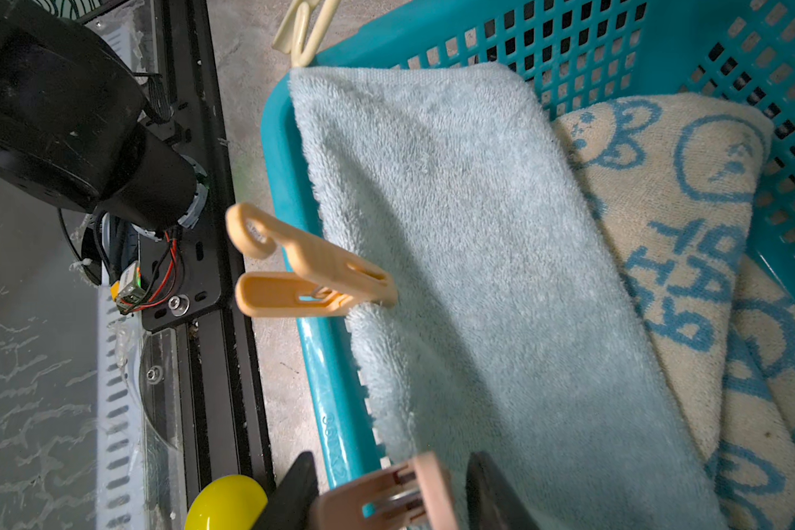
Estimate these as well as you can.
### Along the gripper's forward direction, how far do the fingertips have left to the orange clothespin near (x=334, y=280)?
approx. 2.7 cm

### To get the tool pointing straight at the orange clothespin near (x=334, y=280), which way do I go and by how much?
1.4 cm left; 3.7 cm up

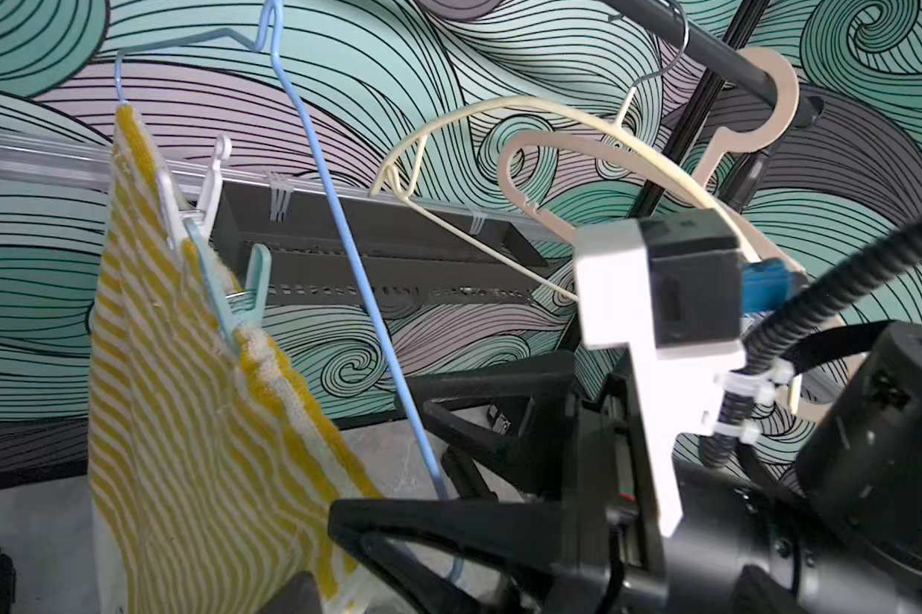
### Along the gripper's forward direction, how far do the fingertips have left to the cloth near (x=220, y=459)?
approx. 10.2 cm

